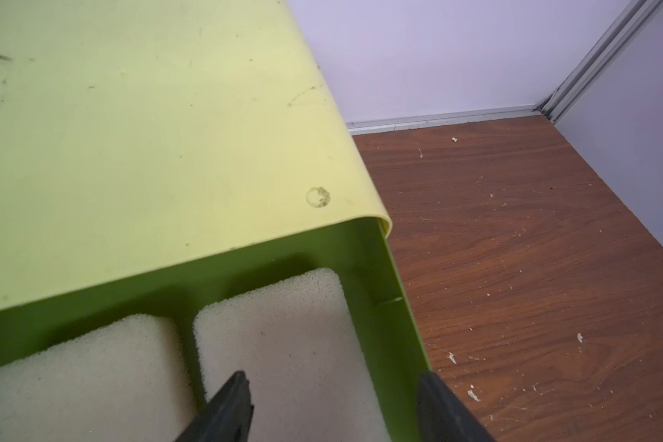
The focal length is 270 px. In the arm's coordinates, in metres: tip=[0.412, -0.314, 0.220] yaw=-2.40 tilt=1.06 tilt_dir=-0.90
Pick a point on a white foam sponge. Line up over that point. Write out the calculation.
White foam sponge: at (280, 329)
Going straight down, the gripper lands at: (323, 380)
Gap right in the picture ≈ -0.020 m
Gap up in the picture ≈ 0.018 m
Picture right, in the arm's axes = (cos(yaw), sin(yaw)) = (cos(-2.40), sin(-2.40)) = (-0.737, -0.675)
Picture up, in the arm's axes = (-sin(yaw), cos(yaw)) = (0.675, -0.737)
Move = gap right * picture right + gap up * picture up = -0.020 * (-0.737, -0.675) + 0.018 * (0.675, -0.737) = (0.027, 0.000) m
Target = tip + move = (0.412, -0.314) + (0.027, 0.000) = (0.439, -0.314) m
Distance to move = sqrt(0.027^2 + 0.000^2) = 0.027 m
Lined up already (within 0.02 m)? 0.027 >= 0.02, so no
